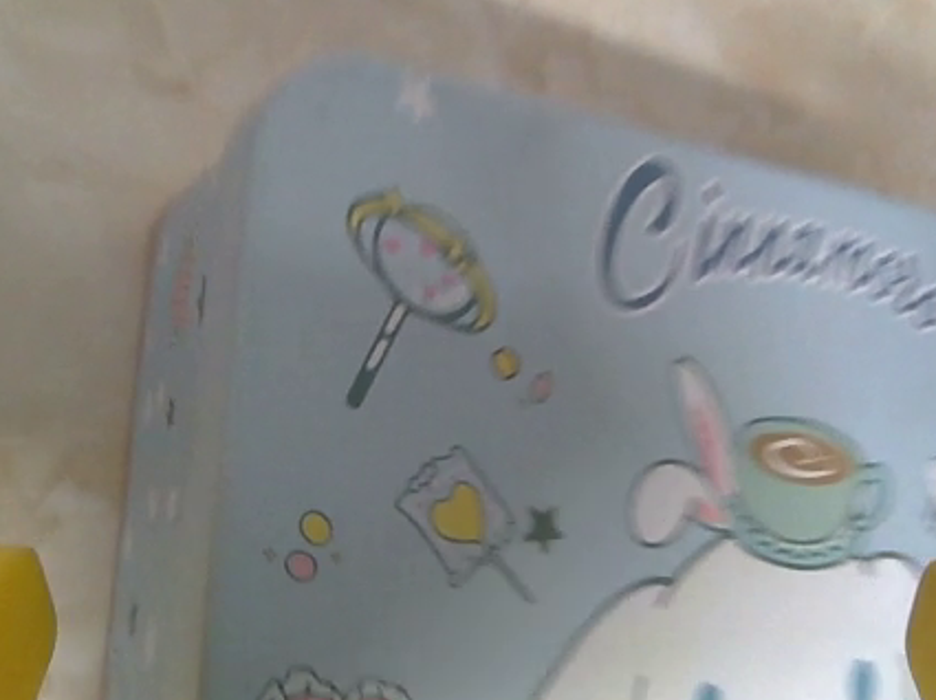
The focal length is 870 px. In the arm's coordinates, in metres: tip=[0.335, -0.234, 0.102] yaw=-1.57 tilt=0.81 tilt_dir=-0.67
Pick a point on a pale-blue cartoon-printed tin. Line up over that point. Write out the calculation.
Pale-blue cartoon-printed tin: pixel (564, 434)
Spot straight below the gripper: (432, 582)
Error right in the picture ≈ 0.019 m
Error up in the picture ≈ 0.017 m
Picture right, in the arm's axes = (cos(yaw), sin(yaw)) = (cos(-1.57), sin(-1.57)) = (0.001, -1.000)
Picture up, in the arm's axes = (-sin(yaw), cos(yaw)) = (1.000, 0.001)
Move = error right * picture right + error up * picture up = 0.019 * (0.001, -1.000) + 0.017 * (1.000, 0.001) = (0.017, -0.019) m
Goal = tip + move = (0.335, -0.234) + (0.017, -0.019) = (0.352, -0.253) m
Distance to move = sqrt(0.017^2 + (-0.019)^2) = 0.025 m
Lined up already (within 0.02 m)? 0.025 >= 0.02, so no
